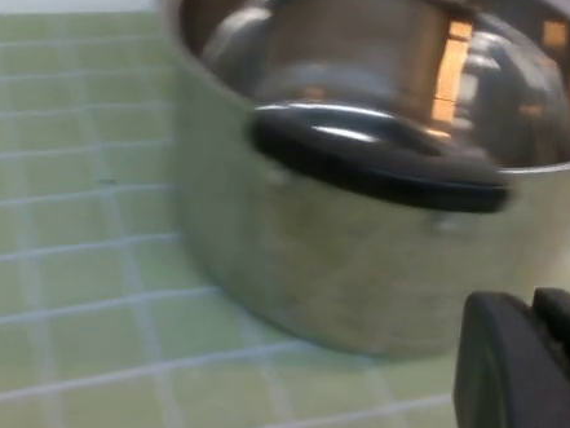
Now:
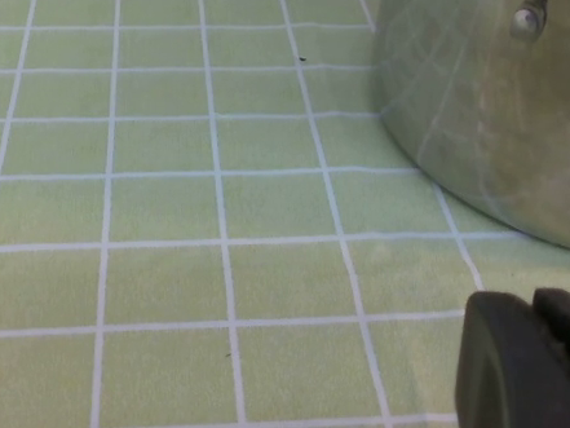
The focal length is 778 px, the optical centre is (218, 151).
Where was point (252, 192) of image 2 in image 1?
[68, 331]
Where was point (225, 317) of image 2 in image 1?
out of view
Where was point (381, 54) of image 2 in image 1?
[177, 181]
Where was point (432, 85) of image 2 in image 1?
[220, 219]
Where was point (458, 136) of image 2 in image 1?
[247, 262]
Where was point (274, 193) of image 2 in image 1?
[90, 329]
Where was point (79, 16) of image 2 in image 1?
out of view
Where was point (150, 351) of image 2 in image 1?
out of view
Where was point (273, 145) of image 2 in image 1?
[85, 277]
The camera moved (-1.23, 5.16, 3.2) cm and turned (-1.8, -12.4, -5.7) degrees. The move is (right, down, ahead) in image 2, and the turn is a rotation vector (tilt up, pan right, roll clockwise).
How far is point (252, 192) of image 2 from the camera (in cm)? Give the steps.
In image 1: (68, 331)
Lens distortion: small
Corrected for the turn = (68, 331) rotated by (1.8, 12.4, 5.7) degrees = (223, 295)
Parallax in y = 295 - 192 = 103 px
Pixels from centre = 295 - 151 = 144 px
Depth = (focal length * move down - pixels from centre * move ahead) / parallax = (778 * 5.16 - 144 * 3.2) / 103 = (4014.48 - 460.8) / 103 = 3553.68 / 103 = 34.5 cm
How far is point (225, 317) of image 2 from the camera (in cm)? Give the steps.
In image 1: out of view, so can't triangulate
Estimated depth ≈ 29.5 cm
